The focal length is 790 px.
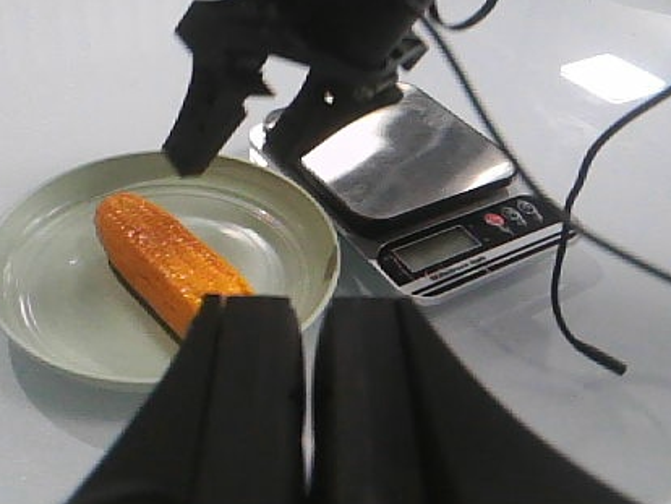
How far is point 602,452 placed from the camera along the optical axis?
41.6 centimetres

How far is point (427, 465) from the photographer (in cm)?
8.3

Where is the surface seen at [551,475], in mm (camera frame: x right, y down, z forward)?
(19, 20, 76)

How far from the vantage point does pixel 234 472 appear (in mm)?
80

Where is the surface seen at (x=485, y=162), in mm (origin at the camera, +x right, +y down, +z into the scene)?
(102, -60, 538)

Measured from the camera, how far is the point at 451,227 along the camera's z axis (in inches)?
19.66

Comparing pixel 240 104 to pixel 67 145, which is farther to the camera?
pixel 67 145

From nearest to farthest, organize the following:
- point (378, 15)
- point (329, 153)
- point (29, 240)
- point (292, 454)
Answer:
point (292, 454), point (378, 15), point (29, 240), point (329, 153)

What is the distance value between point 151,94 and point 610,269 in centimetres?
37.7

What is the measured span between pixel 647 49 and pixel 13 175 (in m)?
0.61

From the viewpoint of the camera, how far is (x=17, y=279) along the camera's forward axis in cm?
44.3

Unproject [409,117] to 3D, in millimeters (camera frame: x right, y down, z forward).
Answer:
(54, -98, 572)

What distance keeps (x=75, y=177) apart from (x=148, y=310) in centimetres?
11.6

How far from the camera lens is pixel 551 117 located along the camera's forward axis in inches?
26.33

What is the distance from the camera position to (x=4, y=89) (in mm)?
629

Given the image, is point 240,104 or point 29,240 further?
point 29,240

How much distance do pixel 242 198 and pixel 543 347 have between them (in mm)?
208

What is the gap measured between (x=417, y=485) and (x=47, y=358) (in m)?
0.34

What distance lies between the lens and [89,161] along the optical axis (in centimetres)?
51.2

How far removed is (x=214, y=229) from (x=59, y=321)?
0.12 meters

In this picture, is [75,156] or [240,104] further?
[75,156]

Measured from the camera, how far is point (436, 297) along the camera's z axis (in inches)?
17.88

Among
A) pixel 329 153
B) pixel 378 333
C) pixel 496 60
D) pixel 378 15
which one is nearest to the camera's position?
pixel 378 333
